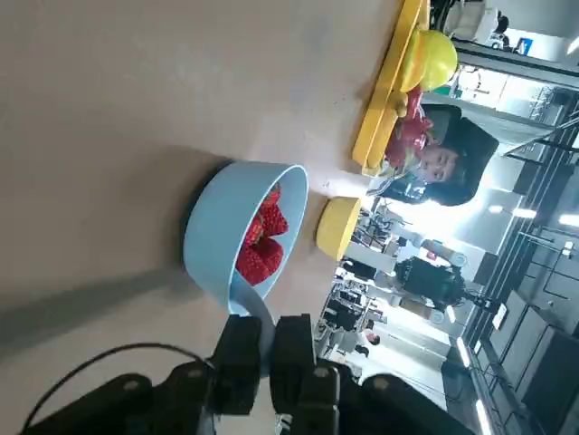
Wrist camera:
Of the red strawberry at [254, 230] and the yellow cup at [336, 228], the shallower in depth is the red strawberry.
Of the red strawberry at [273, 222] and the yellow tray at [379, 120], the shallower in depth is the red strawberry.
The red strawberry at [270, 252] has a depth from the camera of 0.275 metres.
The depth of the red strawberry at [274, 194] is 0.268 metres.
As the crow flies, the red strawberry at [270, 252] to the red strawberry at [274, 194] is 0.046 metres.
